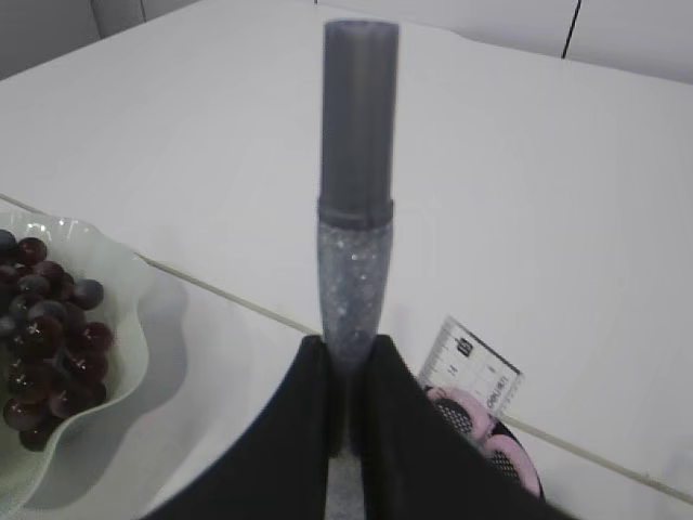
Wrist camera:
In this image, the depth of the silver glitter glue tube at 354,206 is roughly 0.092m.
A grasp on the silver glitter glue tube at 354,206 requires a jaw opening of about 0.014m.
